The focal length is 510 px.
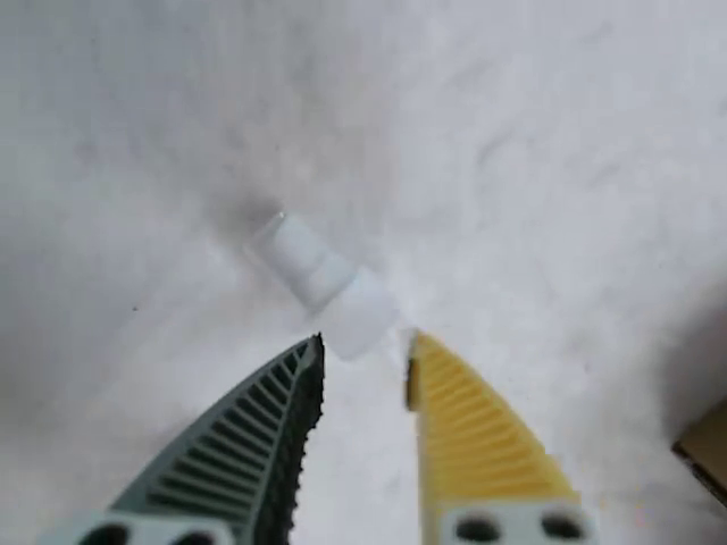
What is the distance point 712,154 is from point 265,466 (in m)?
0.157

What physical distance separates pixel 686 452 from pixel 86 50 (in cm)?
22.4

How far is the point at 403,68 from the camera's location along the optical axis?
0.142m

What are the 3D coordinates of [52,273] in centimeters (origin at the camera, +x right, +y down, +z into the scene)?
(-8.9, 0.0, 14.7)

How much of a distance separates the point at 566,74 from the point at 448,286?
70 millimetres

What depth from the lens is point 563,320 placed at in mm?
166

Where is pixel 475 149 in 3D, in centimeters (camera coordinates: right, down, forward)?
(3.2, -3.6, 14.9)

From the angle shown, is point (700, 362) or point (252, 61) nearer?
point (252, 61)

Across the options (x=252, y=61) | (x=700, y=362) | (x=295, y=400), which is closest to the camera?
(x=295, y=400)

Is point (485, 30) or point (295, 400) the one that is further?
point (485, 30)

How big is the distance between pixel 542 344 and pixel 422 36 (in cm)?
10.1

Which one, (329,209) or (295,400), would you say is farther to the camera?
(329,209)

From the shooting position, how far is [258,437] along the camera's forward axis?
0.317 feet

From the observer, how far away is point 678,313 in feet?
0.557

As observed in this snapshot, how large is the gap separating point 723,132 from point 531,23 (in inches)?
2.72

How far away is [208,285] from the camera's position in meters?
0.152

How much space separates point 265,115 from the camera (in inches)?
5.58

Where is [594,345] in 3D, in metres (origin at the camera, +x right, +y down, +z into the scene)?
(0.076, 0.024, 0.170)

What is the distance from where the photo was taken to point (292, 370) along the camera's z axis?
11.8 centimetres

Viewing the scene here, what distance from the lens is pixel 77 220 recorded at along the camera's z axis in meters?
0.144

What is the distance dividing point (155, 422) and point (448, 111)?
129mm

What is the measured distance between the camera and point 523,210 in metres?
0.155

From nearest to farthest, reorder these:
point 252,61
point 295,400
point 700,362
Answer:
point 295,400, point 252,61, point 700,362
